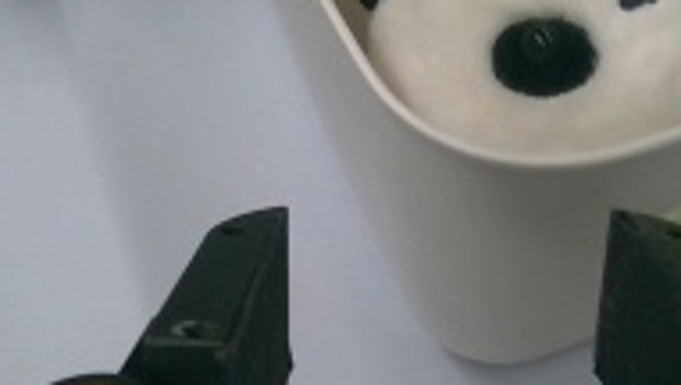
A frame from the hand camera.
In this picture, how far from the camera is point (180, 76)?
Approximately 13.4in.

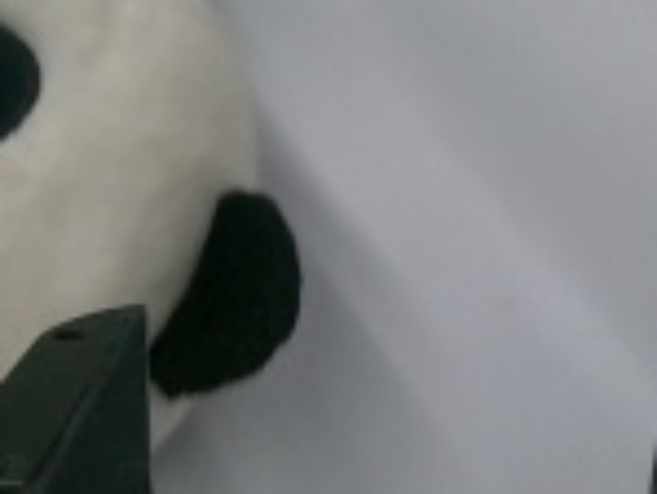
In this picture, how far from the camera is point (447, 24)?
Approximately 11.0in.

